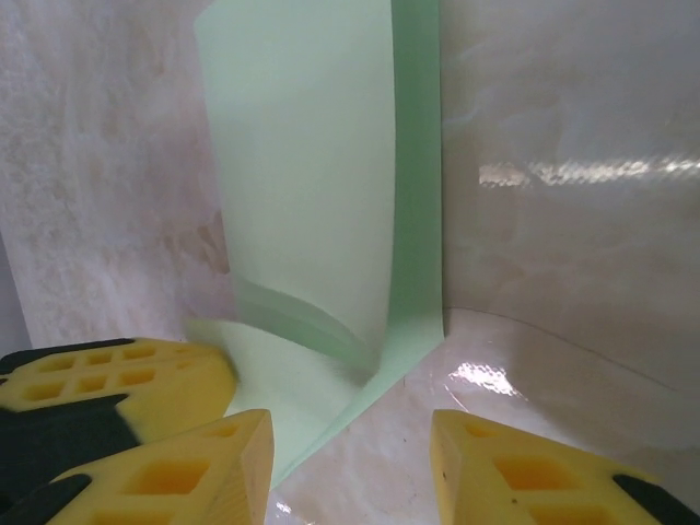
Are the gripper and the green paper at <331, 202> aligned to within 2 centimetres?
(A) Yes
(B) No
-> B
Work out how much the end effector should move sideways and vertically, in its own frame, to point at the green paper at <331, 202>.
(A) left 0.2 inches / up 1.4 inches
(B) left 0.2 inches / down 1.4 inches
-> A
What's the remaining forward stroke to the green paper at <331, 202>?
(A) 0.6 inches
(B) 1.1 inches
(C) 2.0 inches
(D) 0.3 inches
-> C
